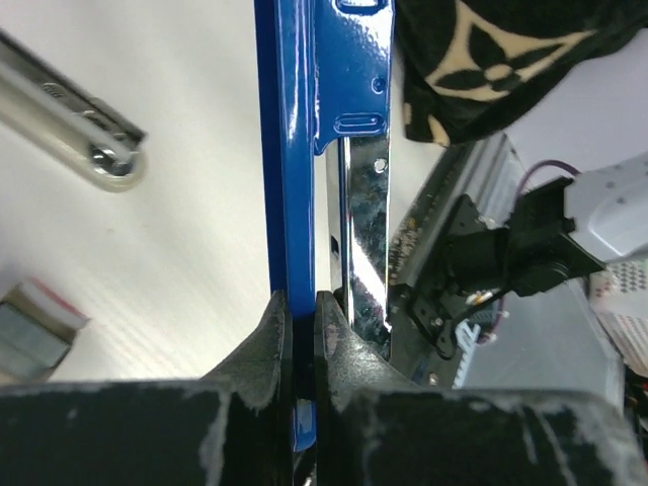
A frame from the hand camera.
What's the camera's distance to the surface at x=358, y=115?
around 4.3 inches
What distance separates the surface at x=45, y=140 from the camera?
around 9.1 inches
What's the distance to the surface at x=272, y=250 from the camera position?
around 4.6 inches
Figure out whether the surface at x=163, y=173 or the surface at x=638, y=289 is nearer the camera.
the surface at x=163, y=173
